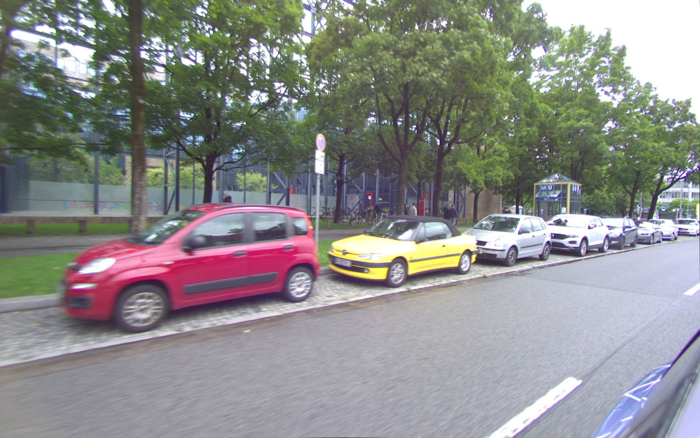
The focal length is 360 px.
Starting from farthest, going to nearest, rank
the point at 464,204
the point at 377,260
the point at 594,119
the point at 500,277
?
the point at 464,204
the point at 594,119
the point at 500,277
the point at 377,260

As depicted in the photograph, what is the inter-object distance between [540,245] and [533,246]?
0.34 metres

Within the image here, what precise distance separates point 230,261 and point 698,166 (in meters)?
45.6

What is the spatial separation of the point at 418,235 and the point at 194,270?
4.59 m

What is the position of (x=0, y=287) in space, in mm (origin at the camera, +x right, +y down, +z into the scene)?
(-5137, 1034, 5386)

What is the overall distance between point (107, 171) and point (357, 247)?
1317 inches

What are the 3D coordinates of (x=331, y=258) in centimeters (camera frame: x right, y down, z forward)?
(-30, 92, 786)

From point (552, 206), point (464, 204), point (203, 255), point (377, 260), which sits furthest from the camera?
point (464, 204)

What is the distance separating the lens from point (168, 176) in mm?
25323

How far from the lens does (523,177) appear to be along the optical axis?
3695 cm

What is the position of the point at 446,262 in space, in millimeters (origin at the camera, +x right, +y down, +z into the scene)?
(2339, 1053, 8389)

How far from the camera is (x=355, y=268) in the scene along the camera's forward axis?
7.23m

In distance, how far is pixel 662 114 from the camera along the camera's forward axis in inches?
1296

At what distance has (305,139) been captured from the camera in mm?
21415

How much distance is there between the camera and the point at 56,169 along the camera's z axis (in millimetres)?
25196

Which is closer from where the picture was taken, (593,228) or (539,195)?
(593,228)

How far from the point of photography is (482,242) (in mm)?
10356

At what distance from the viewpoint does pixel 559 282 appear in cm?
796

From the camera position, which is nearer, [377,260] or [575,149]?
[377,260]

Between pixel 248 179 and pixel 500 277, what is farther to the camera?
pixel 248 179

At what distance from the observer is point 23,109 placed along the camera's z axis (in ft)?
35.3

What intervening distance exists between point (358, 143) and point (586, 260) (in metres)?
12.3

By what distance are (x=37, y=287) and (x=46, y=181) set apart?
1966 cm
